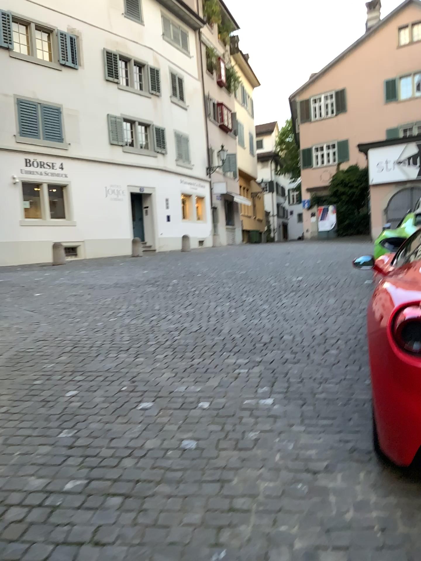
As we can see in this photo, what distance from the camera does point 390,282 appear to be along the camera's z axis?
2.22 m

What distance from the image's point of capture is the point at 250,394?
3.47 meters

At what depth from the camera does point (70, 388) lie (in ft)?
12.6

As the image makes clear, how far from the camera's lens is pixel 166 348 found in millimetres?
4863

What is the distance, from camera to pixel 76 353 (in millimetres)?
4859

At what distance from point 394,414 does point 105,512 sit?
4.48ft

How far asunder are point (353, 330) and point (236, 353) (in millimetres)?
1328

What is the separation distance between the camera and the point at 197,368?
13.7 feet

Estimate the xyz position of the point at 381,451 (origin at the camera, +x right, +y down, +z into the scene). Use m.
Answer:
(0.80, 0.83, 2.19)

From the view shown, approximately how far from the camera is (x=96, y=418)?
10.5ft

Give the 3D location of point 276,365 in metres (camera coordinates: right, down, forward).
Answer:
(0.58, 0.80, 4.09)

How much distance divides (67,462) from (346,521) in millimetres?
1514

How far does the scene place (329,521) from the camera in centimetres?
198

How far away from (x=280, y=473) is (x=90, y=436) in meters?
1.24

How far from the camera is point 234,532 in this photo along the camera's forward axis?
1.96m

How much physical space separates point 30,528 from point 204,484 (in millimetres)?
810

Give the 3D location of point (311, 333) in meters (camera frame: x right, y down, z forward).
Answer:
(1.09, 0.63, 4.99)

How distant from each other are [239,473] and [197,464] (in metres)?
0.25
